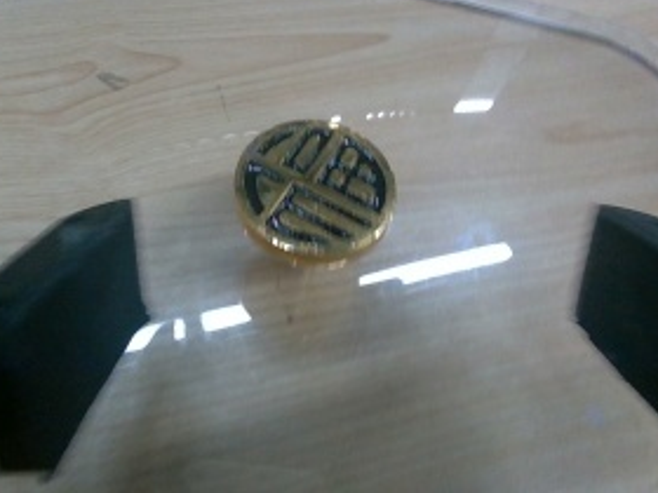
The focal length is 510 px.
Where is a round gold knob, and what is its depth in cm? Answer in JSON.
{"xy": [316, 186], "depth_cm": 10.3}
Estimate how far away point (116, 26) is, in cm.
16.8
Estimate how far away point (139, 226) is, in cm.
13.0
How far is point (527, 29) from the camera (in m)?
0.193
